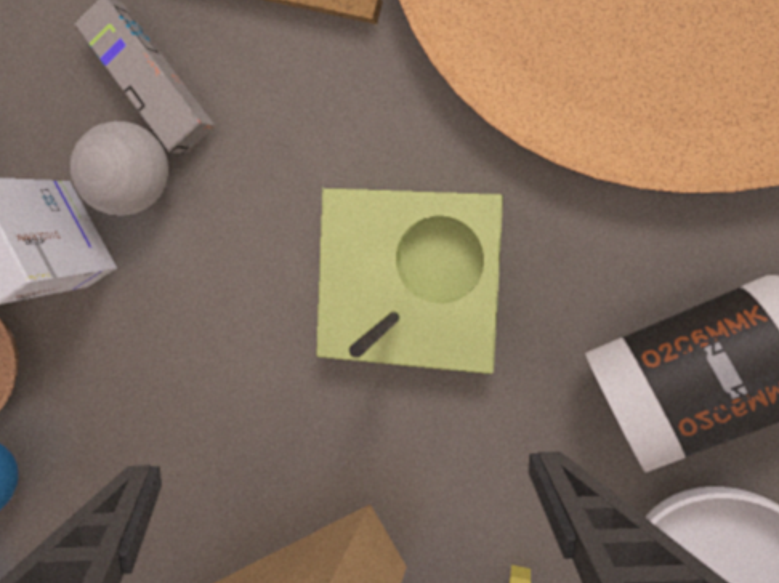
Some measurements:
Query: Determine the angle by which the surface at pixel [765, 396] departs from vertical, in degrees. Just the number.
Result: 72
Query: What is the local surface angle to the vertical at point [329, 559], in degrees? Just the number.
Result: 0
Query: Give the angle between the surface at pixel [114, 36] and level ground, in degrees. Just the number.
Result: 0
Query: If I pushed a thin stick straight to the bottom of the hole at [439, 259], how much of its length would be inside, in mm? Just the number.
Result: 12
